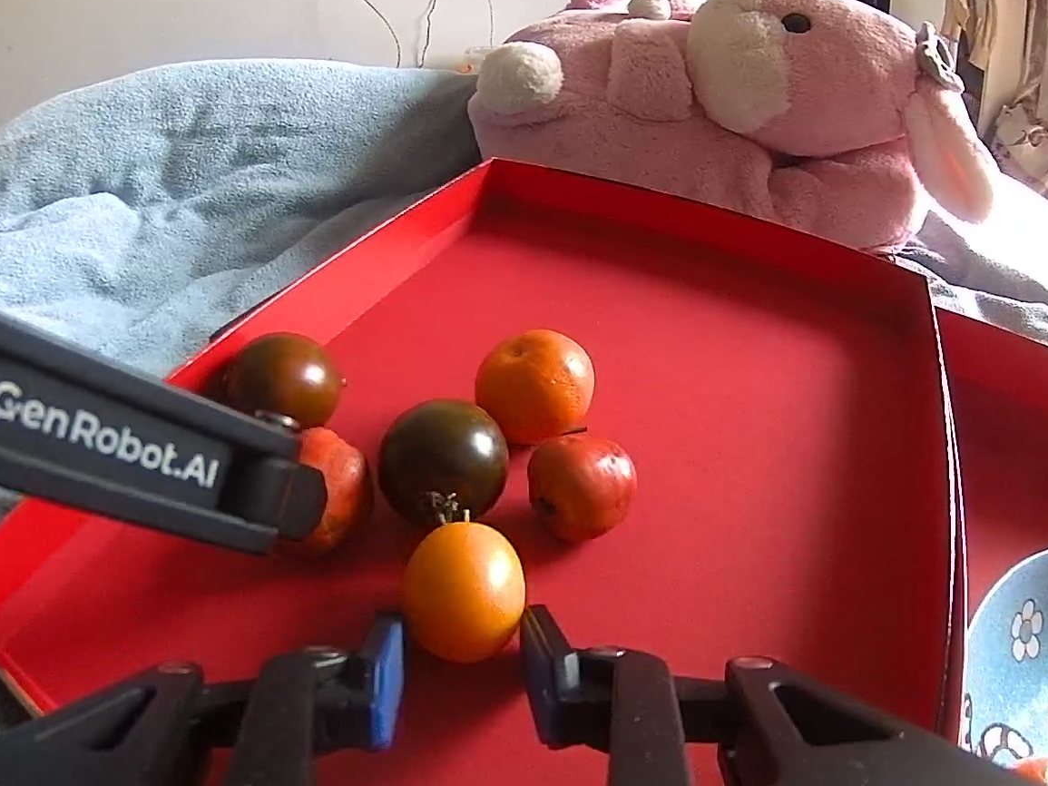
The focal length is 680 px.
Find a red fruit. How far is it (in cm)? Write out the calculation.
Location: (579, 486)
Edges: (529, 502), (635, 470)
Size in pixels = √((635 − 529)² + (502 − 470)²) = 111 px
Actual size ≈ 3.2 cm
Distance from the camera = focal length × actual size ÷ size in pixels = 680 × 3.2 ÷ 111 = 19.6 cm
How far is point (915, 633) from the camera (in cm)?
14.9
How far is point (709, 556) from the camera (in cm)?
18.8
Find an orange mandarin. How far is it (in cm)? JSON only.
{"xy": [533, 385], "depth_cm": 20.7}
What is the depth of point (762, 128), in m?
0.376
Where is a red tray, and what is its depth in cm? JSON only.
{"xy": [765, 372], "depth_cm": 24.9}
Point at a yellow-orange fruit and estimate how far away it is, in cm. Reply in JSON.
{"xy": [465, 592], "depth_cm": 13.6}
